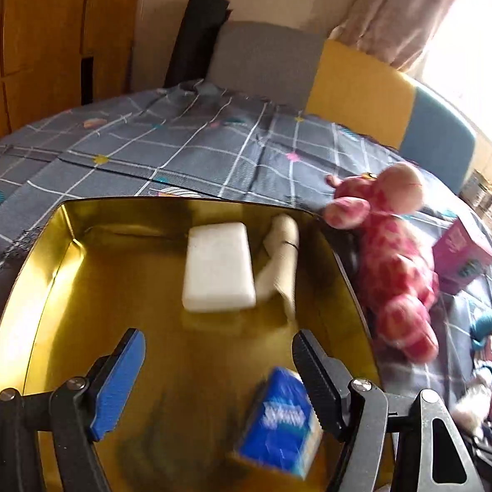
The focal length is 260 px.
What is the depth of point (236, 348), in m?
0.206
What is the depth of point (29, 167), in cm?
34.6
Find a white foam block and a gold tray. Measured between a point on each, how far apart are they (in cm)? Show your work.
White foam block: pixel (218, 282), depth: about 20.7 cm
Gold tray: pixel (103, 271), depth: about 23.8 cm
Offset across the image: about 11.6 cm
Depth offset = 23.8 - 20.7 = 3.1 cm
Straight-line distance = sqrt(offset across the image^2 + depth offset^2) = sqrt(11.6^2 + 3.1^2) = 12.0 cm
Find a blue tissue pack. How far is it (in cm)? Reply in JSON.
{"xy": [283, 436], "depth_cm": 13.6}
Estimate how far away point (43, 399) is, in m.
0.064
